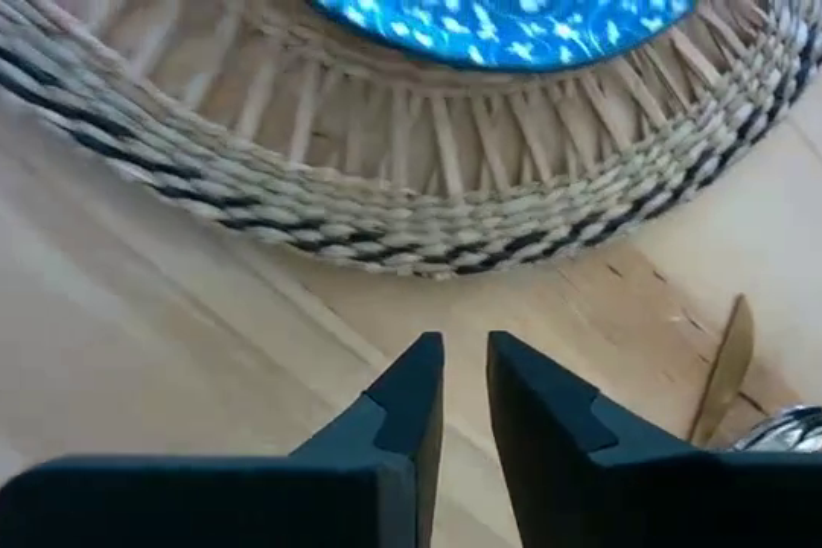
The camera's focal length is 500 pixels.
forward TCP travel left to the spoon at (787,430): 3.2in
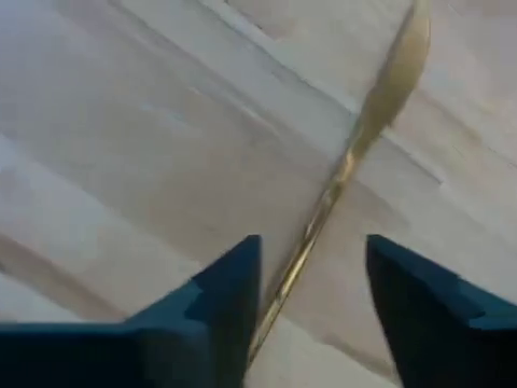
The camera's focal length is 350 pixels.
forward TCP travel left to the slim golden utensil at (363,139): 1.9in
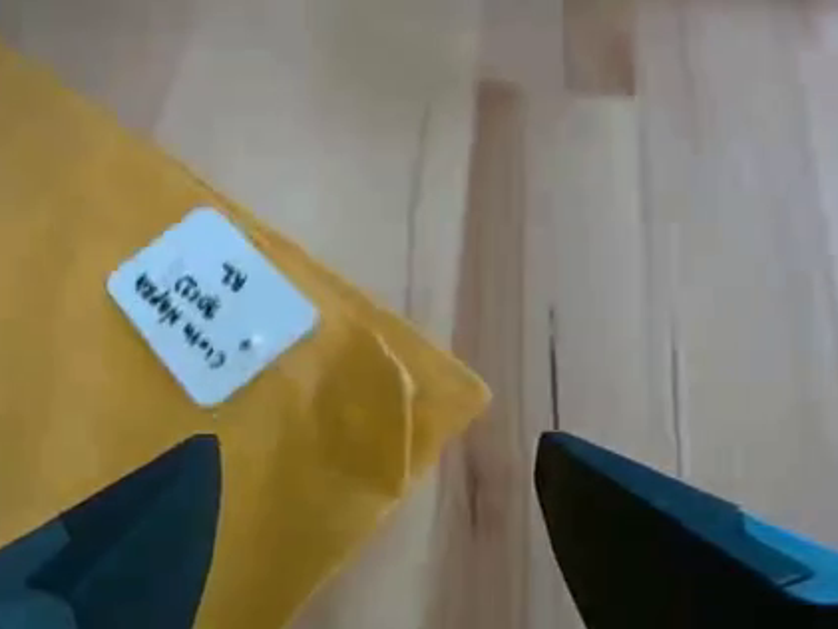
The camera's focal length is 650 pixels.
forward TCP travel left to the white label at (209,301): 2.9in
